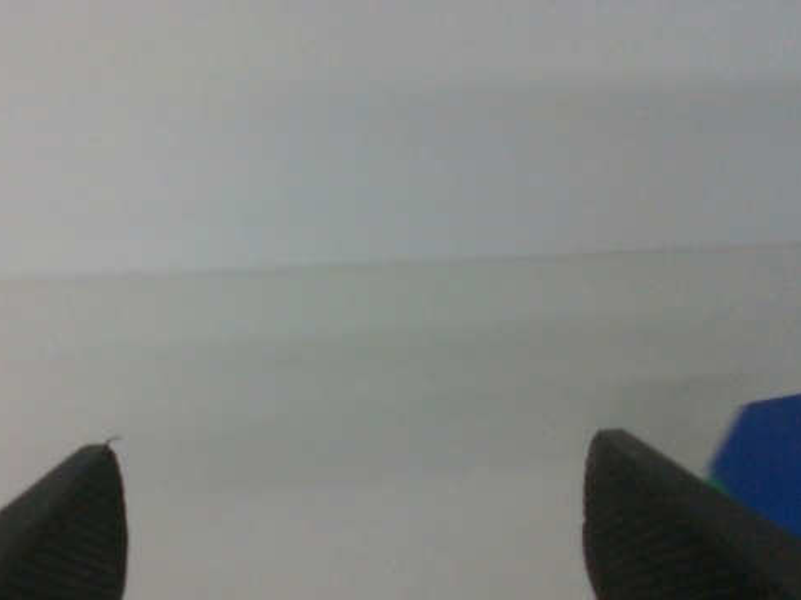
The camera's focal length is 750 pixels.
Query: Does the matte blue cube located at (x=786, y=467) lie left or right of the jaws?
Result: Right.
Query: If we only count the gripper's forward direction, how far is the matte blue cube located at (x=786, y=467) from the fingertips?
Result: Around 184 mm.
